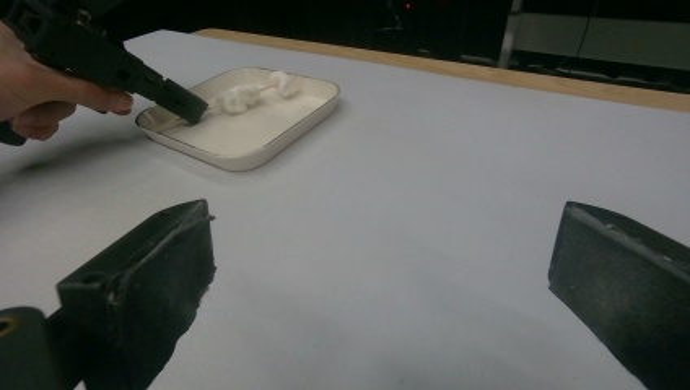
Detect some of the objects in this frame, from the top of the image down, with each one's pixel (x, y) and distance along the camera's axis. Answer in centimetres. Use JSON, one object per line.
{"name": "white cotton stem", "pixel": [240, 98], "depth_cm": 35.5}
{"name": "white rectangular tray", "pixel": [246, 140], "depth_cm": 30.7}

